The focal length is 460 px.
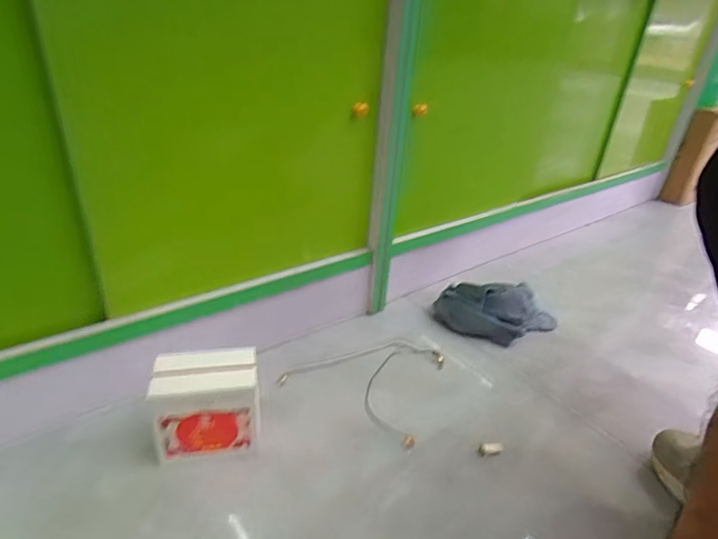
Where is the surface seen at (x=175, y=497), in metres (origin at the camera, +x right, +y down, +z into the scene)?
(-0.196, 0.244, 0.490)

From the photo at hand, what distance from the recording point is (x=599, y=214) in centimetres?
130.1

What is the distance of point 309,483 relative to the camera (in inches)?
20.84

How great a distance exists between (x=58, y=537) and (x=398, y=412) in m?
0.401

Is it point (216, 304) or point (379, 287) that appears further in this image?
point (379, 287)

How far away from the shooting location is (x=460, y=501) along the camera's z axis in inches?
20.67

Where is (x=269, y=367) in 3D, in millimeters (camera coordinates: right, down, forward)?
(-131, 143, 672)

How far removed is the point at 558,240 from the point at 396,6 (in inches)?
27.47

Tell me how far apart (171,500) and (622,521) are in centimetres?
49.5

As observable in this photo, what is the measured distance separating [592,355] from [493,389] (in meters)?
0.219

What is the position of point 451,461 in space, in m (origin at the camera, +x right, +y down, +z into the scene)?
(0.114, 0.237, 0.567)

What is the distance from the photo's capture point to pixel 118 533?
45.6 centimetres

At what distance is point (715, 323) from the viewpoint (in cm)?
87.3

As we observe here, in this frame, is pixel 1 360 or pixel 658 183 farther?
pixel 658 183

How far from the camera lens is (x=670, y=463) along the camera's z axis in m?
0.558

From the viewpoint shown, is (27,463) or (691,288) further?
(691,288)

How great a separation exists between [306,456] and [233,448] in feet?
0.289

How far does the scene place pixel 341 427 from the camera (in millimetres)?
607

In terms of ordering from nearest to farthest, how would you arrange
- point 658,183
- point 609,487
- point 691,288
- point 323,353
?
1. point 609,487
2. point 323,353
3. point 691,288
4. point 658,183

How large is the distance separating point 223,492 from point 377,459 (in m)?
0.183

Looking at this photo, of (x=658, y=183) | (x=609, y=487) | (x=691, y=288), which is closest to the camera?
(x=609, y=487)

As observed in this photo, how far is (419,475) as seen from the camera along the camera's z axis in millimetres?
550

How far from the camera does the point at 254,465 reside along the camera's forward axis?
0.535 meters
